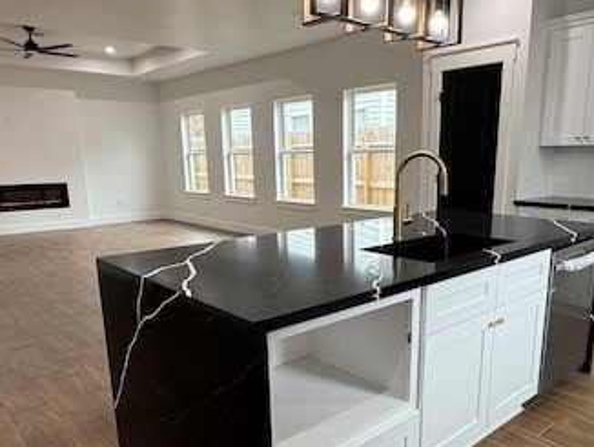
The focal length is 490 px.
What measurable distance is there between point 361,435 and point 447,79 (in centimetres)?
345

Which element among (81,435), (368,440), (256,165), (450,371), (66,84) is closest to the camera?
(368,440)

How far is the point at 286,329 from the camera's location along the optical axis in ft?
3.92

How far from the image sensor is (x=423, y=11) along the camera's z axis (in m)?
2.18

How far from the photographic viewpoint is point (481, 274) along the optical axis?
1748 mm

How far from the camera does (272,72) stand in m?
6.85

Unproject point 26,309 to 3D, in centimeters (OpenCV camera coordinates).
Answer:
(-223, 74, 419)

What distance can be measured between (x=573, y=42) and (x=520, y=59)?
0.43 m

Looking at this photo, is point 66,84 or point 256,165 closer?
point 256,165

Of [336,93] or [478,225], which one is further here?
[336,93]

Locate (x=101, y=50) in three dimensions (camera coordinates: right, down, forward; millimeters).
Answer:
(-2864, -2510, 7855)

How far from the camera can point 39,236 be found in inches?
316

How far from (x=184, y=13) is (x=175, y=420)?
445 centimetres

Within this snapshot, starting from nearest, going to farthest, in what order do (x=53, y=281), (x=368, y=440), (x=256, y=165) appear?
(x=368, y=440)
(x=53, y=281)
(x=256, y=165)

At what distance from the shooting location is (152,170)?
32.0ft

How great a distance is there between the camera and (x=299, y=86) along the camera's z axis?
643 cm

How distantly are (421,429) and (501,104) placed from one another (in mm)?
2965

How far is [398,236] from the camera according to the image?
210cm

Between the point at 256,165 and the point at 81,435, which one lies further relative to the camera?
the point at 256,165

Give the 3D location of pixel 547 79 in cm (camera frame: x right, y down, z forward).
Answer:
(199, -111, 383)

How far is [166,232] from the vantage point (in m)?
8.08

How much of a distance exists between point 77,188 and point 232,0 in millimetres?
5424

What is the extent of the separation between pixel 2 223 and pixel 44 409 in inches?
262
